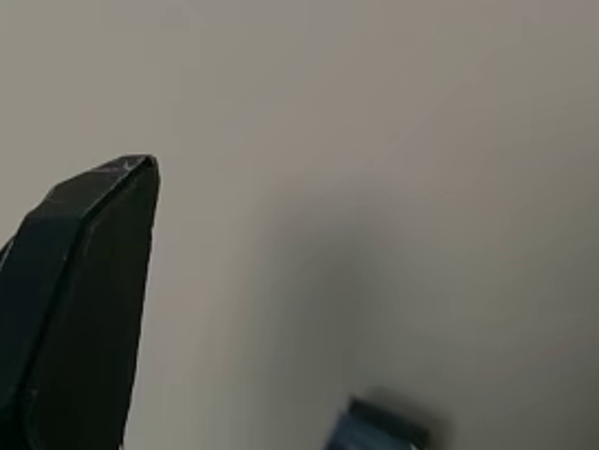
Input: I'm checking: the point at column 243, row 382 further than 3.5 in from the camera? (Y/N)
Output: Y
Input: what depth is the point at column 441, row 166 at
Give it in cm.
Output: About 17.0 cm from the camera.
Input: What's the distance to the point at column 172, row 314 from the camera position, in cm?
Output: That's 17.0 cm.
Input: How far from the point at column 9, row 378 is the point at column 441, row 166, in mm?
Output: Around 108 mm, point to point.
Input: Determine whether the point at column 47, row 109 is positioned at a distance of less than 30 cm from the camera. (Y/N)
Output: Y
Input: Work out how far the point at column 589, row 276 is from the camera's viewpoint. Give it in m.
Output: It's 0.157 m away.
